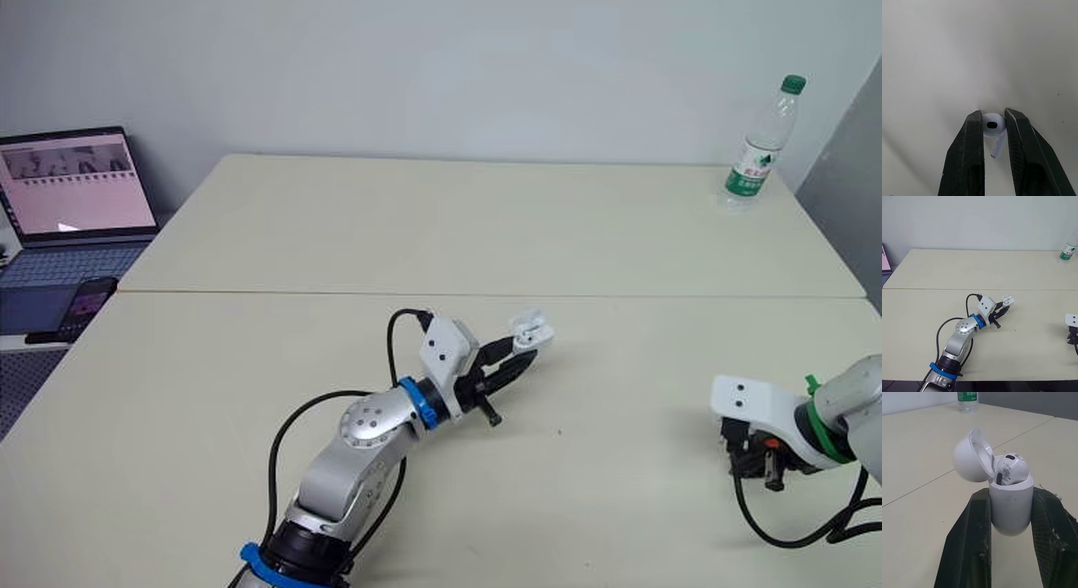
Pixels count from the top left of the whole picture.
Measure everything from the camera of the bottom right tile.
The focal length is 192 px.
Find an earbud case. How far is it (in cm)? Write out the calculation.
Location: (1009, 508)
Endpoints: (967, 435), (1028, 523)
Span in pixels = √((1028 - 967)² + (523 - 435)²) = 107 px
Actual span ≈ 4.7 cm
Depth = focal length × actual span / span in pixels = 192 × 4.7 / 107 = 8.4 cm
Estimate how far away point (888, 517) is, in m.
0.206
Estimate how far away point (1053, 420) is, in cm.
57.5
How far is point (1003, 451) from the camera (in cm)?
36.8
